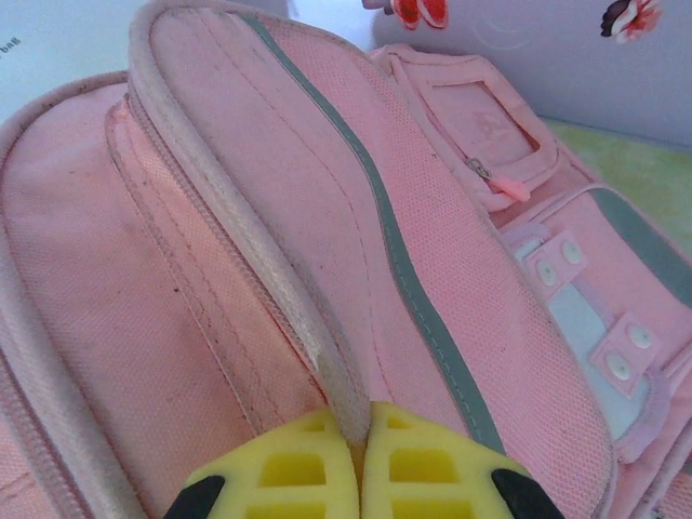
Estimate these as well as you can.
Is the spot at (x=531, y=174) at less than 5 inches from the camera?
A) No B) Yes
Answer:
A) No
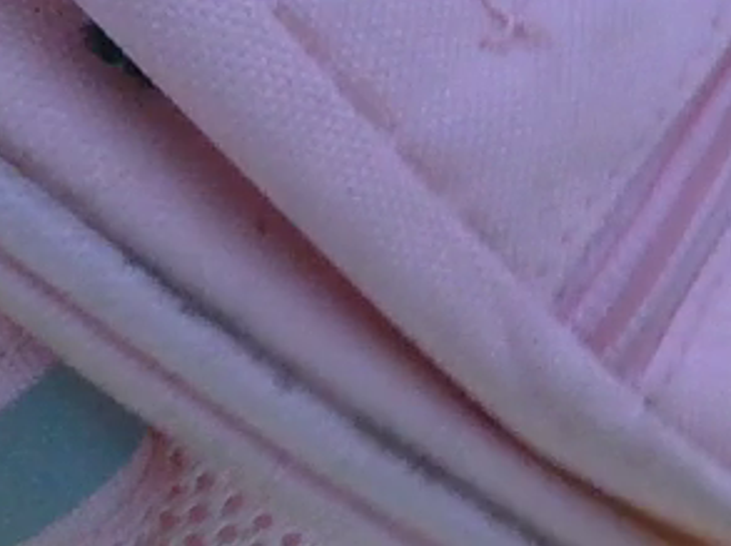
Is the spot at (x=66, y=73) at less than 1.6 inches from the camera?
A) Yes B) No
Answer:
B) No
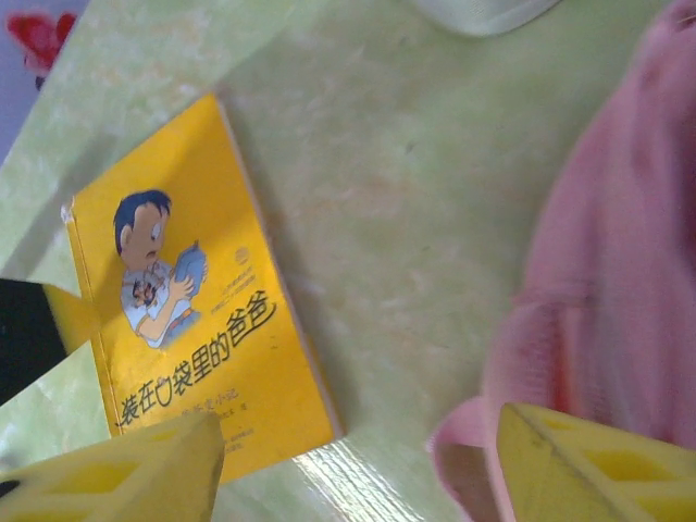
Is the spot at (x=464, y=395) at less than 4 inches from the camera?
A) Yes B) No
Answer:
B) No
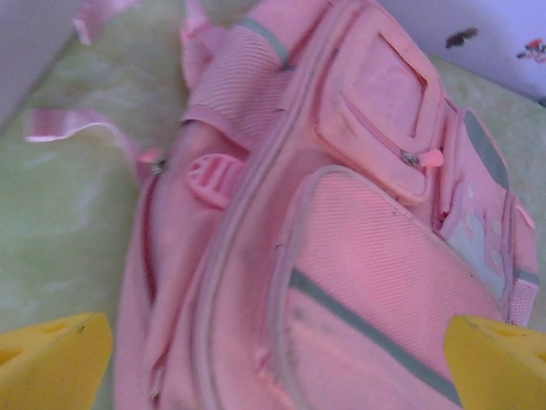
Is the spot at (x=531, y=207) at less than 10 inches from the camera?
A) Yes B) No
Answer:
B) No
